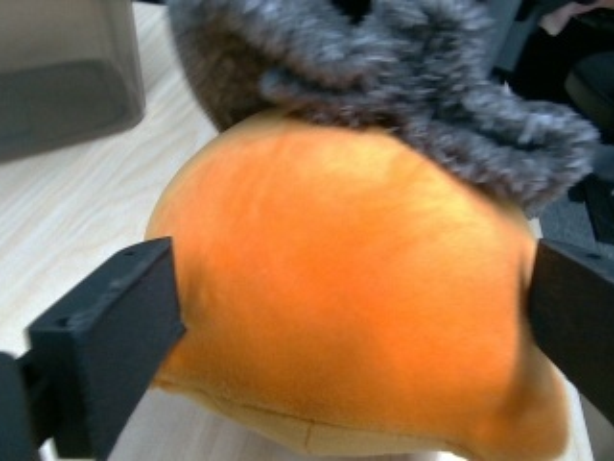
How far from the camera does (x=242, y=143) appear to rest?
0.096 m

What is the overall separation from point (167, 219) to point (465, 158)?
0.069 m

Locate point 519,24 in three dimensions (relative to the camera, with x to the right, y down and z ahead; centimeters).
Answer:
(6.5, -6.4, 12.6)

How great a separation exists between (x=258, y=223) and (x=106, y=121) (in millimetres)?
238

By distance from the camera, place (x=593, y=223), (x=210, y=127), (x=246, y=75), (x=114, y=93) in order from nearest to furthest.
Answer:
(x=246, y=75)
(x=114, y=93)
(x=210, y=127)
(x=593, y=223)

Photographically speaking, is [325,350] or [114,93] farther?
[114,93]

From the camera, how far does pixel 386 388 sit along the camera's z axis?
0.084 metres

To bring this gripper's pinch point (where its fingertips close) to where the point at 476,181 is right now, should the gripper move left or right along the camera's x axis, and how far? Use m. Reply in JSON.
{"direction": "right", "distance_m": 0.025}

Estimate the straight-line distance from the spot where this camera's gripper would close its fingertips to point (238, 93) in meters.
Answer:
0.055

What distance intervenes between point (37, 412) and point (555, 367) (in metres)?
0.098

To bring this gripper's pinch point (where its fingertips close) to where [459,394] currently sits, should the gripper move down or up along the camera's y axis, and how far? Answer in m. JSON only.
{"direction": "down", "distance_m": 0.026}

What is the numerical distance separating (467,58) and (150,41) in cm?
36.9

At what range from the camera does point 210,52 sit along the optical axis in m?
0.114

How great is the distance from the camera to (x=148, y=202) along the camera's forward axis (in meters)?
0.245

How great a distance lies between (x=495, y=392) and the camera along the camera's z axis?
0.084m

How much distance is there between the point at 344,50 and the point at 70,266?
18.1 cm

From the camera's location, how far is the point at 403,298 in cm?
8.3

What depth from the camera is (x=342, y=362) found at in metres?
0.086

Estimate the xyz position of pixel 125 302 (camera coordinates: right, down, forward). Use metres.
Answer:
(-0.030, 0.012, 0.070)

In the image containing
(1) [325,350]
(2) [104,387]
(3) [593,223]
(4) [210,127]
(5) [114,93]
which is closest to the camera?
(2) [104,387]

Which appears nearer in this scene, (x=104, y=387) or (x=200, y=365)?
(x=104, y=387)

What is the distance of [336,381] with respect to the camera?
86mm

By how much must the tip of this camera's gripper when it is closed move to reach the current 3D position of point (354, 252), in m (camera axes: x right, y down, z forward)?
(-0.002, -0.003, -0.028)

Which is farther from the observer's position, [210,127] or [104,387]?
[210,127]

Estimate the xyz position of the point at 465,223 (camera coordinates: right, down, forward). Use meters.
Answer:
(0.032, -0.001, 0.085)

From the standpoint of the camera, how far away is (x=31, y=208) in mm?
237

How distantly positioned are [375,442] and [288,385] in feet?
0.077
